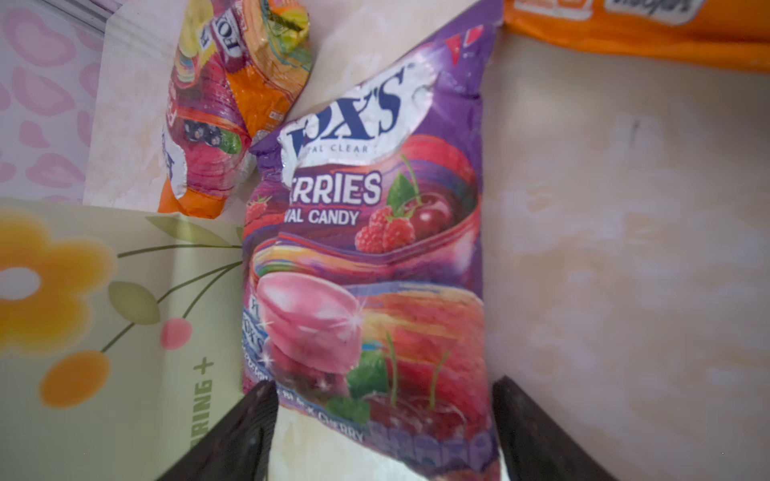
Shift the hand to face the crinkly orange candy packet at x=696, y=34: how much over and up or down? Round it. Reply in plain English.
The sideways and vertical offset from the gripper's axis to the crinkly orange candy packet at x=696, y=34 is 0.08 metres to the right and 0.10 metres up.
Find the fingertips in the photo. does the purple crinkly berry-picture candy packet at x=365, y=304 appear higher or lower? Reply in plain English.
In the photo, the purple crinkly berry-picture candy packet at x=365, y=304 appears higher than the fingertips.
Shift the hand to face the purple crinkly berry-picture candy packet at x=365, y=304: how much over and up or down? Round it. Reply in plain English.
The sideways and vertical offset from the gripper's axis to the purple crinkly berry-picture candy packet at x=365, y=304 is 0.01 metres to the left and 0.03 metres up.
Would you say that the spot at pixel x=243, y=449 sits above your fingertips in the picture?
No.
